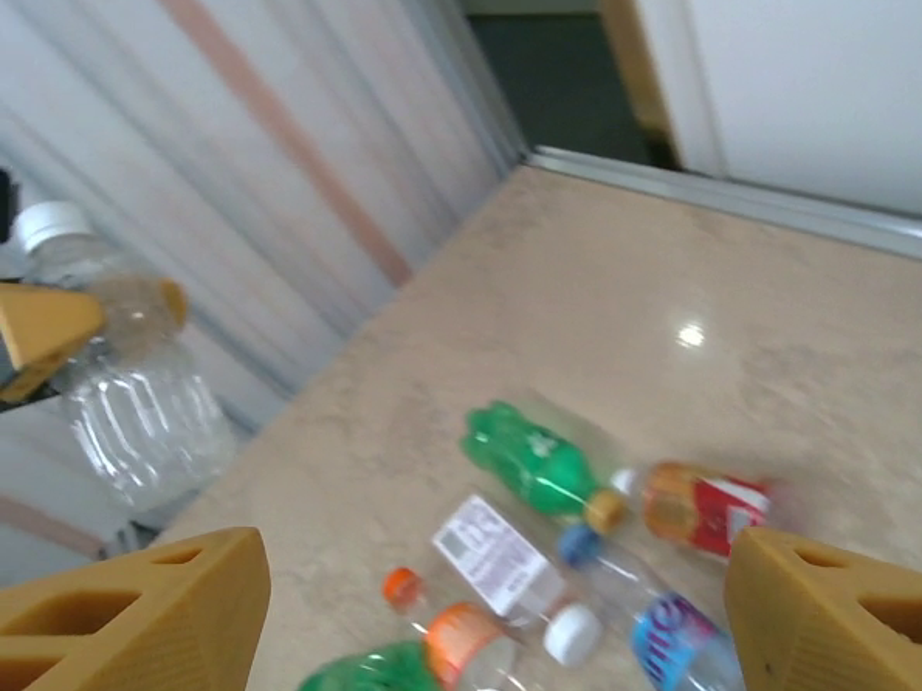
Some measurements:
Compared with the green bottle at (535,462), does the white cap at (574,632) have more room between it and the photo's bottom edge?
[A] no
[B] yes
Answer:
[A] no
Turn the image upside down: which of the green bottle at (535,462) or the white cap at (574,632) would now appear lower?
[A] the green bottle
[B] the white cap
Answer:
[A] the green bottle
